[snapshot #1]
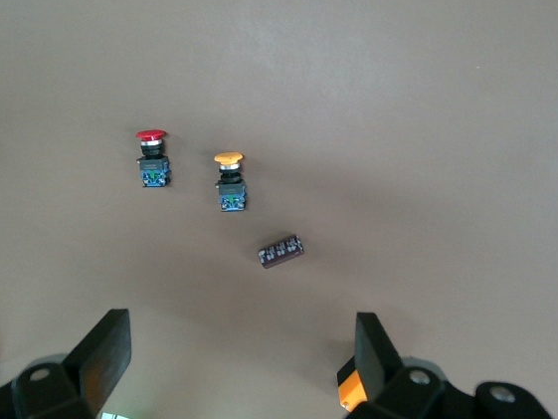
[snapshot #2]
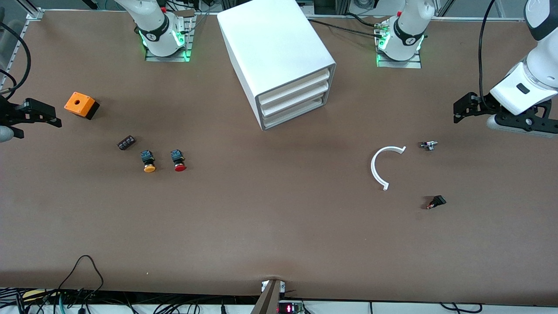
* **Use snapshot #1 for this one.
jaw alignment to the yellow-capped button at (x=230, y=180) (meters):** left 0.044, up 0.018
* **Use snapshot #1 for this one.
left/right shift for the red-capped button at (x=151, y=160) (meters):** left 0.154
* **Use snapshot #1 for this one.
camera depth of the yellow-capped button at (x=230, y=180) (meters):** 0.536
